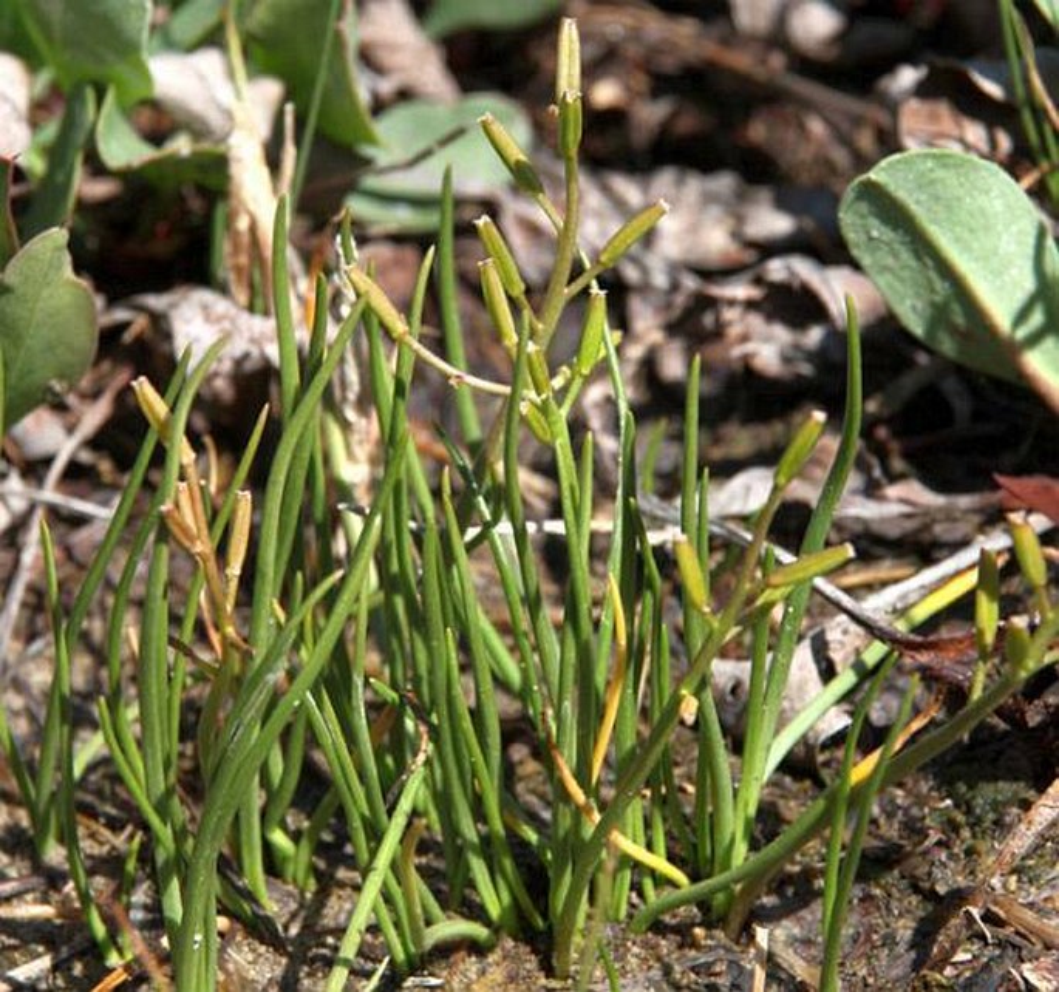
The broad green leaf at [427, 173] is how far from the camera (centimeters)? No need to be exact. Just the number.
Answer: 34
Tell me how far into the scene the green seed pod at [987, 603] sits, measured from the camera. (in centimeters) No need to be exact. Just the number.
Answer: 21
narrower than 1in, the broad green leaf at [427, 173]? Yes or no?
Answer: yes
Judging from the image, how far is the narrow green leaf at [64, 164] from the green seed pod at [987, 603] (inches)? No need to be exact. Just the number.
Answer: 5
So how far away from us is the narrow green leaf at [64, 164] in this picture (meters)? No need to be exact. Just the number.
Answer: 0.30
